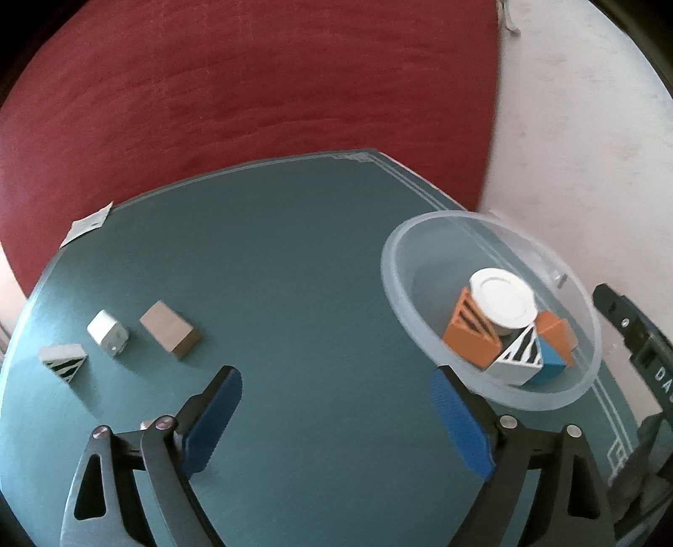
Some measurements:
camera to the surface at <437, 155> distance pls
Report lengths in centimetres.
Looks like 63.9 cm.
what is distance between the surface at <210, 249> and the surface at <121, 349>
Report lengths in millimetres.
I get 145 mm.
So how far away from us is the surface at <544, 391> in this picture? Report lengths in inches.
The surface at <544, 391> sits about 5.4 in away.
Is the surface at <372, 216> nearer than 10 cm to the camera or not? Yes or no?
no
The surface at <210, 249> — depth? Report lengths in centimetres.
About 26.0 cm.
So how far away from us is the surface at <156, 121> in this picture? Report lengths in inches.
That's 13.6 in.
